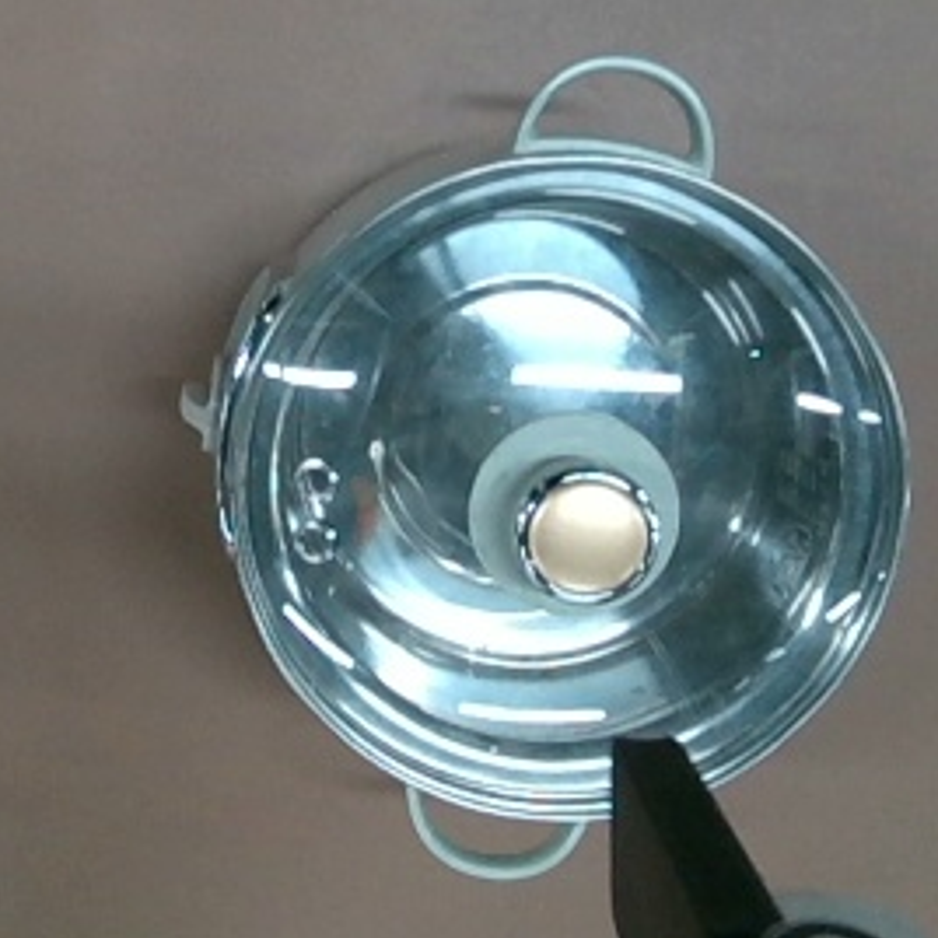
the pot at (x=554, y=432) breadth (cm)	24.2
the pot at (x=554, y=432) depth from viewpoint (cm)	44.9
